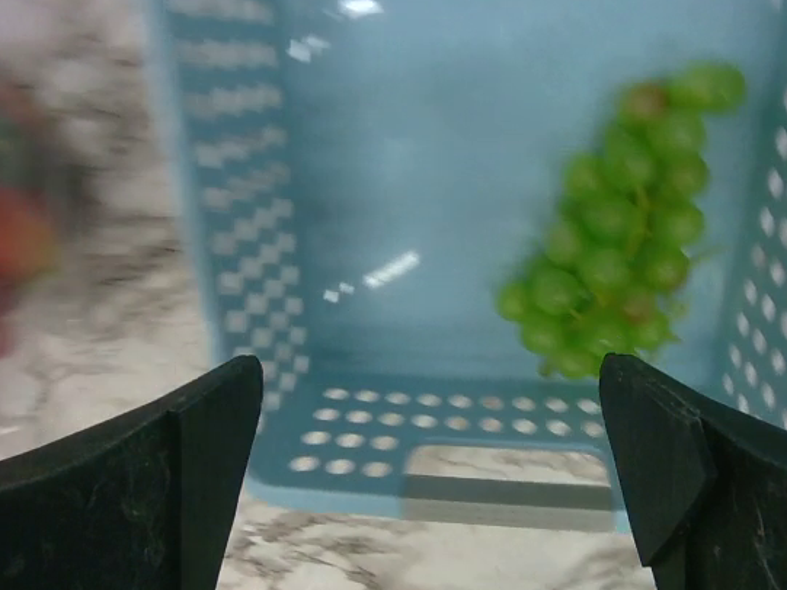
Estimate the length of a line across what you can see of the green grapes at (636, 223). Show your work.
Actual size ~ 13.3 cm
Opposite edges: (557, 372), (721, 63)
Size in pixels = sqrt((721 - 557)**2 + (372 - 63)**2) = 350 px
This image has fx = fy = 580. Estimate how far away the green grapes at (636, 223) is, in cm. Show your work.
Distance from the camera = focal length * actual size / size in pixels = 580 * 13.3 / 350 = 22.0 cm
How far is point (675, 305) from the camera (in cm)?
25.5
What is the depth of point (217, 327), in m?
0.192
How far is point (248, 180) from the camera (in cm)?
20.8
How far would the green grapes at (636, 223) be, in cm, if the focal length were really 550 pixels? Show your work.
Distance from the camera = focal length * actual size / size in pixels = 550 * 13.3 / 350 = 20.9 cm
